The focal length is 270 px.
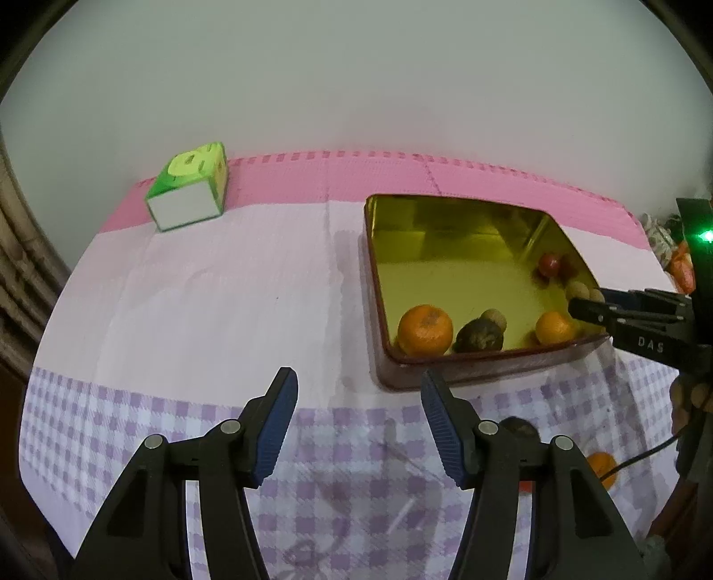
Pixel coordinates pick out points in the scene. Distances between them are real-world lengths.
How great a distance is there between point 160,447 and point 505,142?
577 mm

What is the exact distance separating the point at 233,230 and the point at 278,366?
18.2 centimetres

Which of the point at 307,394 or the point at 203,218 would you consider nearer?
the point at 307,394

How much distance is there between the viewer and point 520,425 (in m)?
0.155

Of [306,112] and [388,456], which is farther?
[306,112]

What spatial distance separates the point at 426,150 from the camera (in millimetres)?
415

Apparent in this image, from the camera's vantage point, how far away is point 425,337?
184 millimetres

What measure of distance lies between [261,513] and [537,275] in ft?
1.145

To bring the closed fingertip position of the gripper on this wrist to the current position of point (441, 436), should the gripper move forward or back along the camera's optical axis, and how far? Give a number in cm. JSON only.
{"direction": "back", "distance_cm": 4.4}

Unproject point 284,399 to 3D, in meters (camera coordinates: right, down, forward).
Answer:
(-0.029, 0.038, 0.101)

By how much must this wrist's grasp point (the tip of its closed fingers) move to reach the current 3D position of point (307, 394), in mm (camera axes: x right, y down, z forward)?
(-36, 31, 57)

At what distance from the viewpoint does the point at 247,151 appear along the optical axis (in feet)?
1.298

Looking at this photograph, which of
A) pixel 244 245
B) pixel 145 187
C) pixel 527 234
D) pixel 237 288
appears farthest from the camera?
pixel 145 187

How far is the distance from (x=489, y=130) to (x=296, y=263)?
0.411 m

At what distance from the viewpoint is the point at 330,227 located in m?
0.294

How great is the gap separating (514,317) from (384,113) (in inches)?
14.14

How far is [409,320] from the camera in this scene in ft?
0.629

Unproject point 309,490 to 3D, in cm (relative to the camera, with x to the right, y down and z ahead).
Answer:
(-3.1, 12.4, 14.7)

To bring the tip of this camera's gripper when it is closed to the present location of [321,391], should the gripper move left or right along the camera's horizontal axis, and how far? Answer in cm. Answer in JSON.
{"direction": "left", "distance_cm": 2.6}

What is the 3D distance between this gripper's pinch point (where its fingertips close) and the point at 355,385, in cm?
6.8

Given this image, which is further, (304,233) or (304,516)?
(304,233)

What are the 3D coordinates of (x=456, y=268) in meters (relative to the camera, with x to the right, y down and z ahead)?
(0.100, -0.034, 0.267)

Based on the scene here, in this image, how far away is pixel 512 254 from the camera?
286 mm

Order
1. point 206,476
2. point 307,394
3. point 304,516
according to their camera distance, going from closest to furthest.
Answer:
point 206,476 < point 304,516 < point 307,394

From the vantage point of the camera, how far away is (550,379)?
196 mm

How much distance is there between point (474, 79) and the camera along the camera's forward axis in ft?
0.987

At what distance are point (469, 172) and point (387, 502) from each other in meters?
0.464
